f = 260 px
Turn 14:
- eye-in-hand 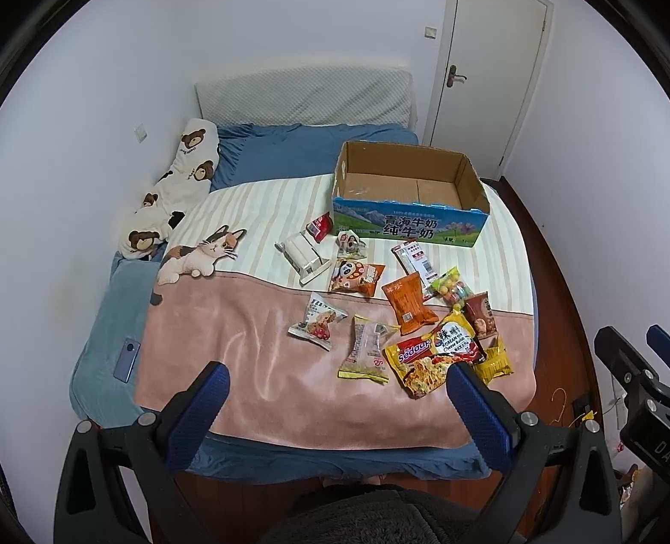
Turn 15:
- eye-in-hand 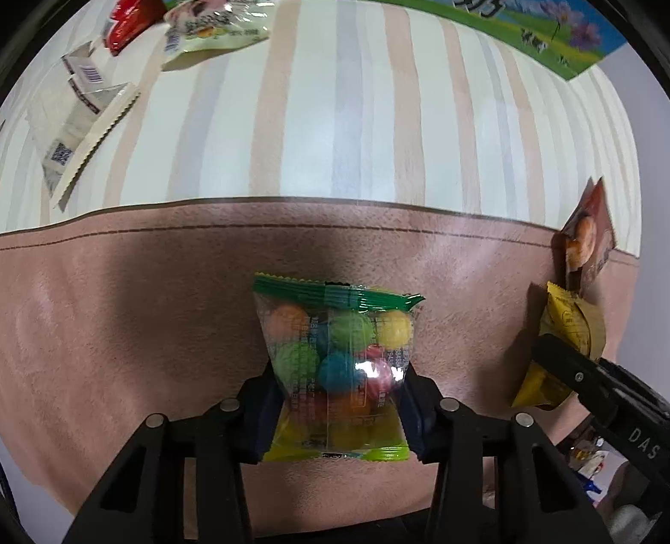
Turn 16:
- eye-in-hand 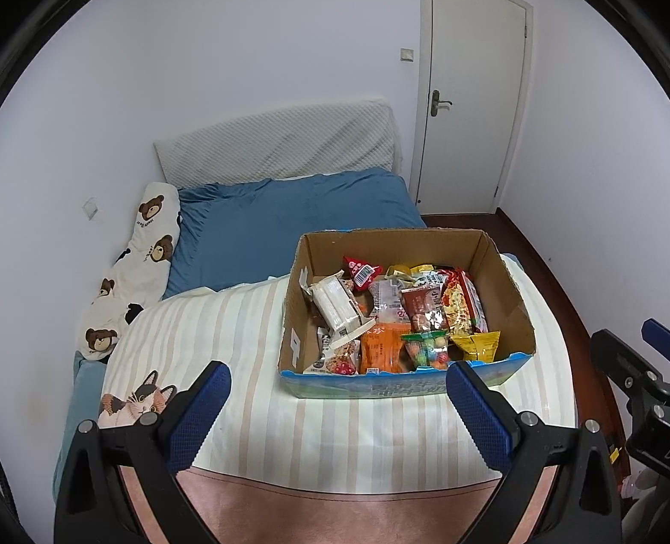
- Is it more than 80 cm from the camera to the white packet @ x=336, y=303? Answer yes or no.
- No.
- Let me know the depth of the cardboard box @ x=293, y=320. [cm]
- Maybe 38 cm.
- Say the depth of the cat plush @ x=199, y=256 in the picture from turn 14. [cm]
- Its depth is about 52 cm.
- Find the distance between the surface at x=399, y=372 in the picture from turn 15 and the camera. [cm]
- 9 cm.
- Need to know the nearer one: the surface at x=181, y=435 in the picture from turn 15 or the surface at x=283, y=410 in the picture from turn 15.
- The surface at x=181, y=435 in the picture from turn 15 is nearer the lens.
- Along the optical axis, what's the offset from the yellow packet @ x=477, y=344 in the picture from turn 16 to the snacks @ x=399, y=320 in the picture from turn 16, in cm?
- Approximately 6 cm.
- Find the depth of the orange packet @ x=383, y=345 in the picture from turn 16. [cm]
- It's about 38 cm away.
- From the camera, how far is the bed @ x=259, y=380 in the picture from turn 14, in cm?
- About 41 cm from the camera.
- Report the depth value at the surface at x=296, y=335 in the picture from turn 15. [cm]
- 9 cm.
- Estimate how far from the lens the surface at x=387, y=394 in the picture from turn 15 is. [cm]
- It's roughly 9 cm from the lens.
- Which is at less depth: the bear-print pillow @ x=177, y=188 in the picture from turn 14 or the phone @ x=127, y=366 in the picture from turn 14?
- It's the phone.
